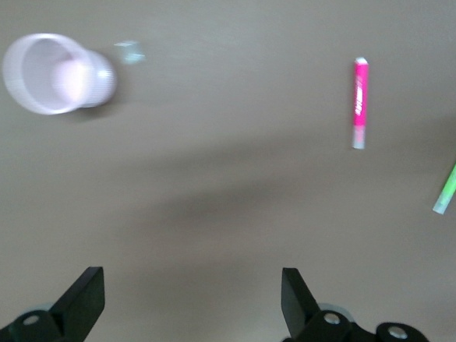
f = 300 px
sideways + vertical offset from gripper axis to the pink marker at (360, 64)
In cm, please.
22.3 centimeters to the right, then 17.7 centimeters up
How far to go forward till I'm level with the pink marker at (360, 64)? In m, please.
about 0.285 meters
